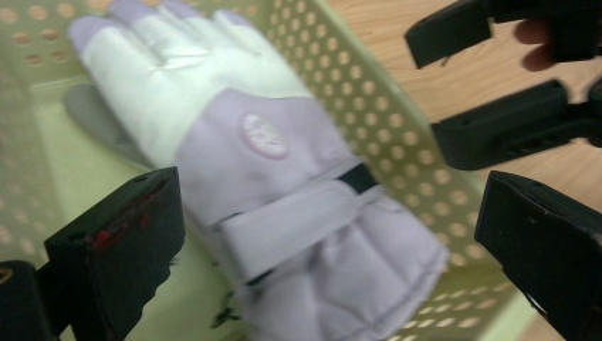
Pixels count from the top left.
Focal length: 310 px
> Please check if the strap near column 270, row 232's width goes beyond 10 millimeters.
yes
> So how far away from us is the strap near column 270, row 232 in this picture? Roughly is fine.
14 centimeters
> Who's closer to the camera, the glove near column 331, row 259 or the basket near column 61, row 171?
the glove
